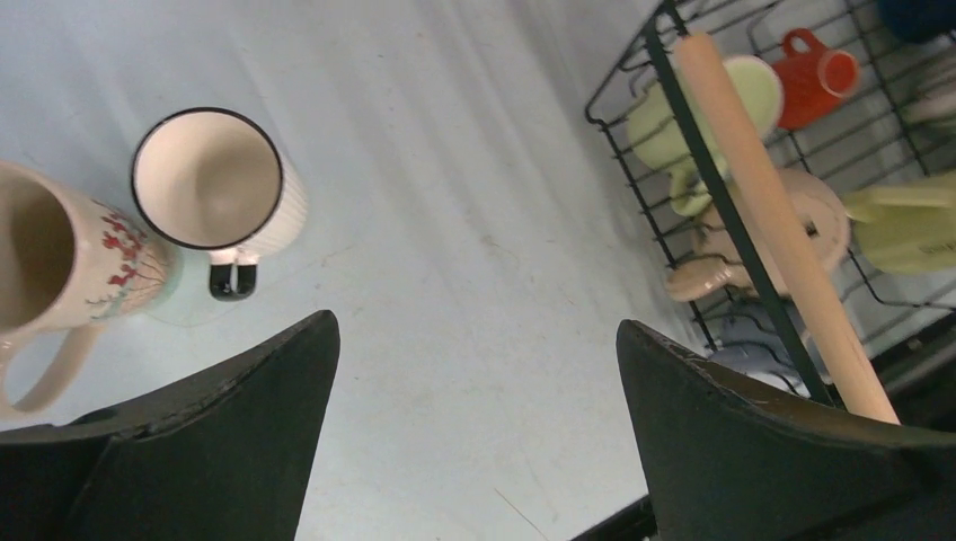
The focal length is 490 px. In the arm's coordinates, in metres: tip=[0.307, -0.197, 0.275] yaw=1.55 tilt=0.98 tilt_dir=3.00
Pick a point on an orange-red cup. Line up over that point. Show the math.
Orange-red cup: pixel (817, 72)
Going straight down, the gripper lands at: (425, 321)
Gap right in the image ≈ 0.313 m
Gap up in the image ≈ 0.200 m
Image right, in the arm's axes = (cos(yaw), sin(yaw)) = (cos(1.55), sin(1.55)) = (0.021, 1.000)
Image up, in the arm's axes = (-sin(yaw), cos(yaw)) = (-1.000, 0.021)
Move = gap right · image right + gap up · image up = 0.313 · (0.021, 1.000) + 0.200 · (-1.000, 0.021) = (-0.193, 0.317) m
Target = tip + move = (0.307, -0.197) + (-0.193, 0.317) = (0.114, 0.120) m
Length of the move = √((-0.193)² + 0.317²) = 0.371 m
Lined up already (within 0.02 m)? 0.371 ≥ 0.02, so no
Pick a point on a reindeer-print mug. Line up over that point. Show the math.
Reindeer-print mug: pixel (88, 267)
Going straight down, the gripper lands at: (425, 321)
Gap right in the image ≈ -0.185 m
Gap up in the image ≈ 0.031 m
Image right, in the arm's axes = (cos(yaw), sin(yaw)) = (cos(1.55), sin(1.55)) = (0.021, 1.000)
Image up, in the arm's axes = (-sin(yaw), cos(yaw)) = (-1.000, 0.021)
Move = gap right · image right + gap up · image up = -0.185 · (0.021, 1.000) + 0.031 · (-1.000, 0.021) = (-0.035, -0.184) m
Target = tip + move = (0.307, -0.197) + (-0.035, -0.184) = (0.272, -0.381) m
Length of the move = √((-0.035)² + (-0.184)²) = 0.187 m
Lined up already (within 0.02 m)? 0.187 ≥ 0.02, so no
